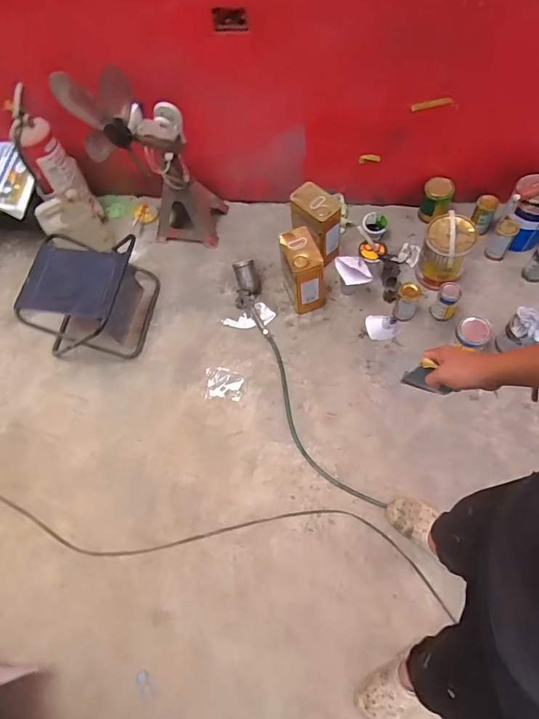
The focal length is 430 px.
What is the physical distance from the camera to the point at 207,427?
1.410 meters

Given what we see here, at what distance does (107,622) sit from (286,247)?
1223mm

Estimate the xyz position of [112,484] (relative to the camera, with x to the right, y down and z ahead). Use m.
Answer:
(-0.494, 0.398, 1.374)

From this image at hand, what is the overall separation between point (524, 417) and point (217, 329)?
1049 millimetres

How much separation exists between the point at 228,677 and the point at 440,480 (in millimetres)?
787

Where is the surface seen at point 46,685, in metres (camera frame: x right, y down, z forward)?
(-0.595, 0.872, 1.144)

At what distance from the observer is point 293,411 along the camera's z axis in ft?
4.633

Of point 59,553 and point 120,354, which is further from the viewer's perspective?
point 120,354

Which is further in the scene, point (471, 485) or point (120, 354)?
point (120, 354)

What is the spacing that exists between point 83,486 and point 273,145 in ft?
4.475

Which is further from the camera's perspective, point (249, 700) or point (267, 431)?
point (267, 431)

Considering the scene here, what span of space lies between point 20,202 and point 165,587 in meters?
1.356

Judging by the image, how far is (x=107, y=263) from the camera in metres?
1.452

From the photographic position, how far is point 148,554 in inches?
49.58

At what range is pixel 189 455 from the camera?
1.383 m

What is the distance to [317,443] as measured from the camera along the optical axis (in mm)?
1362

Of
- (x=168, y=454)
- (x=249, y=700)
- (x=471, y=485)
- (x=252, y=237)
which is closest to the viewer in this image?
(x=249, y=700)

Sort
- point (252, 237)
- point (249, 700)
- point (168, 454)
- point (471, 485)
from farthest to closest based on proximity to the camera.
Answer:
point (252, 237) → point (168, 454) → point (471, 485) → point (249, 700)

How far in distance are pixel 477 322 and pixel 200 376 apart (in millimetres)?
916

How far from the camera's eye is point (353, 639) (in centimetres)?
112.2

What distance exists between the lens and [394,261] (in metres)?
1.578

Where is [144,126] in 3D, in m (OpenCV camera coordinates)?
(-0.353, -0.662, 1.271)

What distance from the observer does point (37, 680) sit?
1146 millimetres
